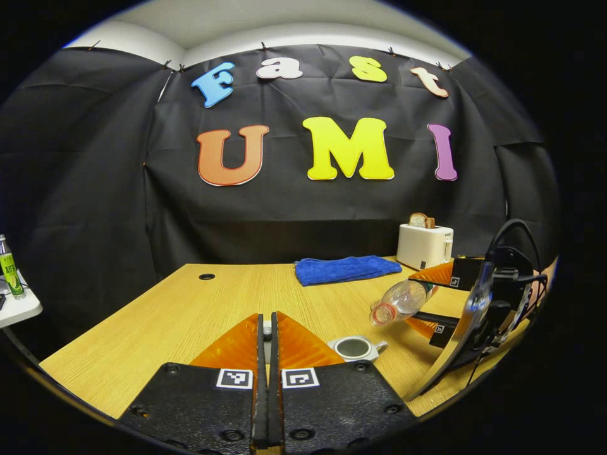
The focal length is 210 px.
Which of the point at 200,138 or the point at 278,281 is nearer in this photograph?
the point at 278,281

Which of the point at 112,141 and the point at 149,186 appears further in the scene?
the point at 149,186

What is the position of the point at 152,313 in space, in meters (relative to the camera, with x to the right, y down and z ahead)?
(-0.318, 0.217, 0.302)

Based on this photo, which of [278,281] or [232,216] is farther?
[232,216]

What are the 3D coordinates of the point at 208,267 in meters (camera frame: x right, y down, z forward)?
(-0.349, 0.173, 0.674)

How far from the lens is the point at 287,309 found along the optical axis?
41.1 cm

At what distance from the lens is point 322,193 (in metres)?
0.742

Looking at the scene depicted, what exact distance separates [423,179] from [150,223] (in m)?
1.205

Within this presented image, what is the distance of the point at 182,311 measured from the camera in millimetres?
343

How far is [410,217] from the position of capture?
69.4cm

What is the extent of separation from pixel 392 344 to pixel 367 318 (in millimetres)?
104

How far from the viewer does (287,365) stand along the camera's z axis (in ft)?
0.256

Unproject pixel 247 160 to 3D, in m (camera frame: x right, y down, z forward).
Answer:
(-0.216, -0.307, 0.740)

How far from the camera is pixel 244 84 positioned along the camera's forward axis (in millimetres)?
716

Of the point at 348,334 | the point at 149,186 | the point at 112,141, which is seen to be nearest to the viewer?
the point at 348,334

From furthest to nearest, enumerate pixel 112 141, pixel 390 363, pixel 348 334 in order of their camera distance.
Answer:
pixel 112 141 → pixel 348 334 → pixel 390 363

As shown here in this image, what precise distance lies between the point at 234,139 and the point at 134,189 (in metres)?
0.506

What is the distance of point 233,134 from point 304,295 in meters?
0.762

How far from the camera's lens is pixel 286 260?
0.767m

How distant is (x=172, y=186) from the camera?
0.705 meters

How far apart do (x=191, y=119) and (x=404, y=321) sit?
45.62 inches

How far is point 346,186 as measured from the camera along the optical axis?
0.740m

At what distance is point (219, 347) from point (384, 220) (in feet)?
2.495
